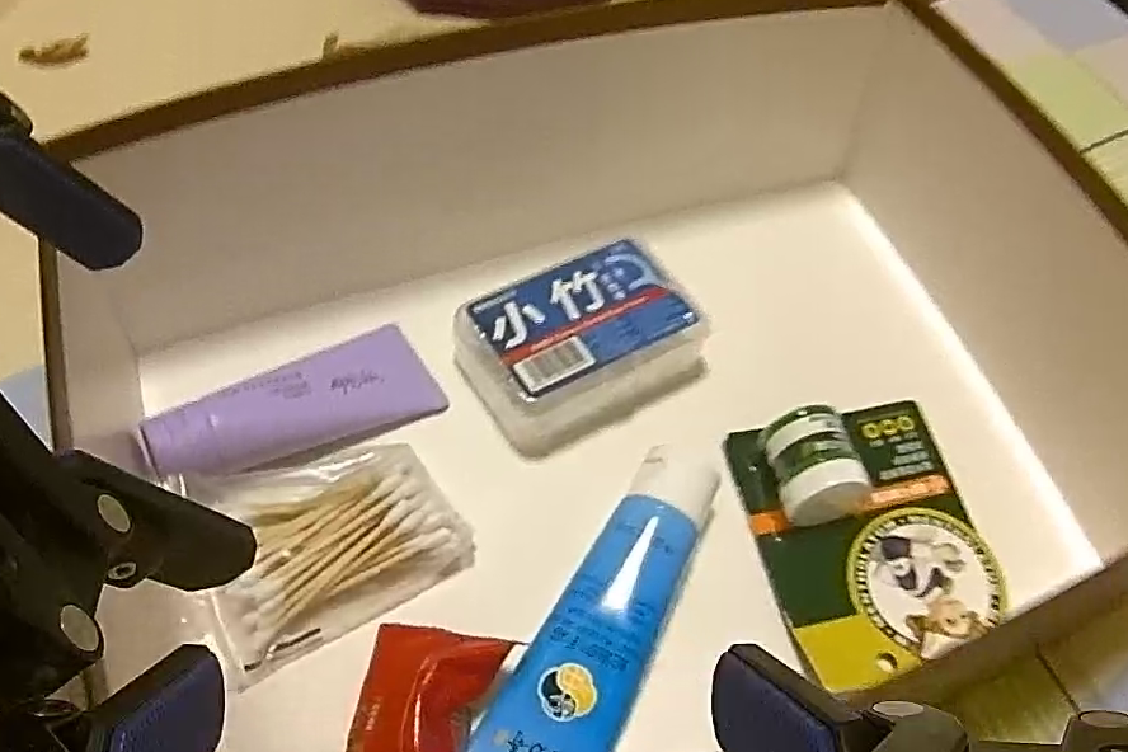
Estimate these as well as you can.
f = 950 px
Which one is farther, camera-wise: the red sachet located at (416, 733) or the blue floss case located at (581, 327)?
My answer is the blue floss case.
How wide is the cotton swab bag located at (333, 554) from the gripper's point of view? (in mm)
Around 81 mm across.
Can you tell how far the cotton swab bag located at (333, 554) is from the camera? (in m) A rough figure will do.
I'd estimate 0.31 m.
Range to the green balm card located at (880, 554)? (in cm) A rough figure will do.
Its depth is about 32 cm.
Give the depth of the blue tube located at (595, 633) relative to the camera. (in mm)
Around 292 mm.
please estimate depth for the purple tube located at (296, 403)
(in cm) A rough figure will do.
About 34 cm from the camera.
